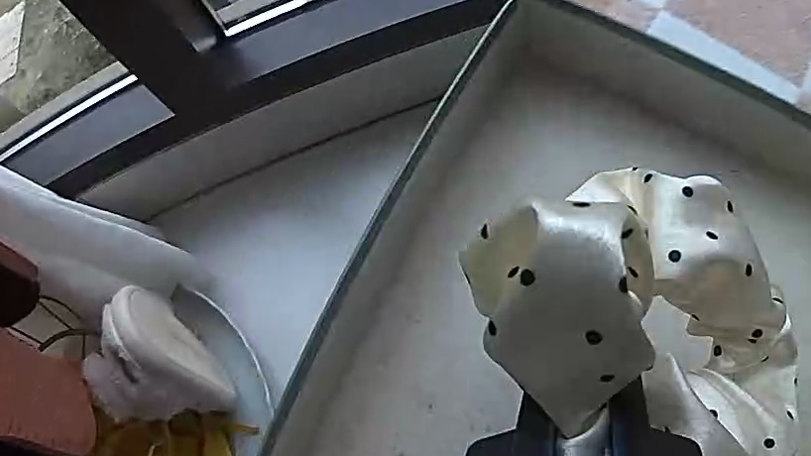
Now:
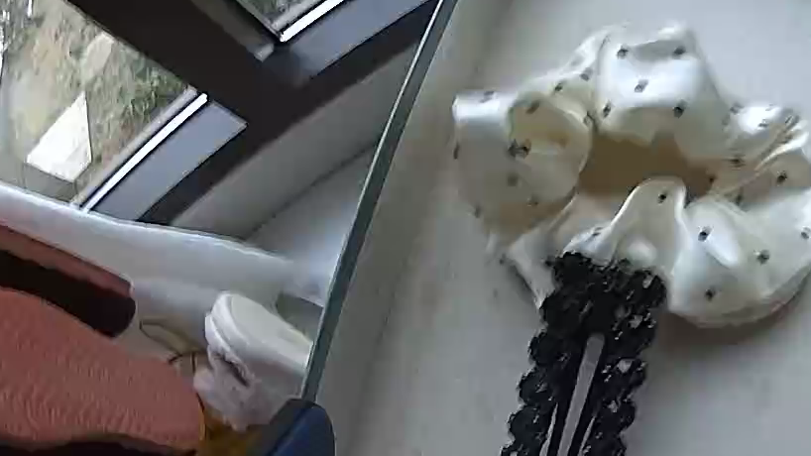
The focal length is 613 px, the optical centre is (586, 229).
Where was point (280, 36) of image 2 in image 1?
[224, 29]
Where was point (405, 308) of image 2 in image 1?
[325, 447]
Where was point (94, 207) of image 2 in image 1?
[10, 159]
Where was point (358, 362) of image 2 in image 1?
out of view
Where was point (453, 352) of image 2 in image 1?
out of view
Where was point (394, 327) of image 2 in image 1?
out of view
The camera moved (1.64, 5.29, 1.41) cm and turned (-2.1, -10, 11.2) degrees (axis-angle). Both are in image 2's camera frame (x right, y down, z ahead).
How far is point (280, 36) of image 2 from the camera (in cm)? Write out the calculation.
Same point in image 1: (224, 29)
Lens distortion: too large to triangulate
Depth ≈ 65.4 cm
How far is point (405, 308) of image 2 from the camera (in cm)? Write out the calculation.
Same point in image 1: (325, 447)
Lens distortion: too large to triangulate
Depth ≈ 17.8 cm
